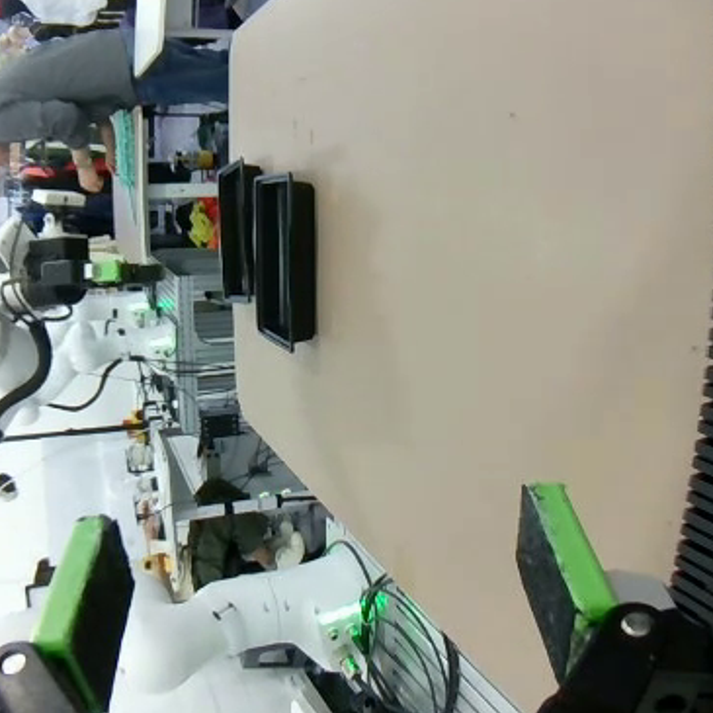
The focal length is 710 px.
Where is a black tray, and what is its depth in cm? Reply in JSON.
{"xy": [282, 198], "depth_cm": 73.5}
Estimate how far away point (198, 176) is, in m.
3.137
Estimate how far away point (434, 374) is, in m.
0.522
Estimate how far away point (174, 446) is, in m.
2.841
